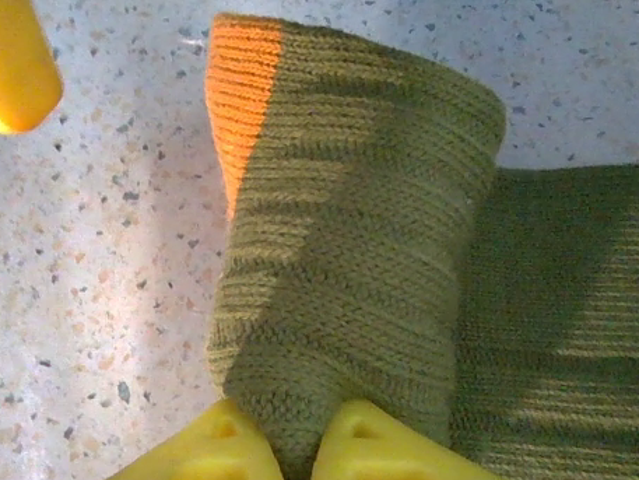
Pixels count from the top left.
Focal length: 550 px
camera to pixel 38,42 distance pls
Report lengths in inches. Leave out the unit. 3.5
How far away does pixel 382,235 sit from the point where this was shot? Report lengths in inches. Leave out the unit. 3.9
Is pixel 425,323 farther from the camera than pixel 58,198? No.
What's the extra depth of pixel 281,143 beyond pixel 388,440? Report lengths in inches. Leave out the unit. 1.2
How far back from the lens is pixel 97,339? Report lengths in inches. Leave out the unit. 4.8
